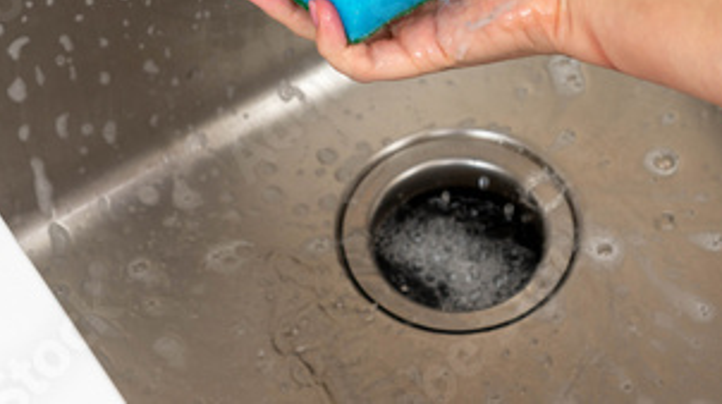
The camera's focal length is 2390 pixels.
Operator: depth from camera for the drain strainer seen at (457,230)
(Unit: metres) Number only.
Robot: 1.055
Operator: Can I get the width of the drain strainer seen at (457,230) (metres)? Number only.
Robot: 0.104
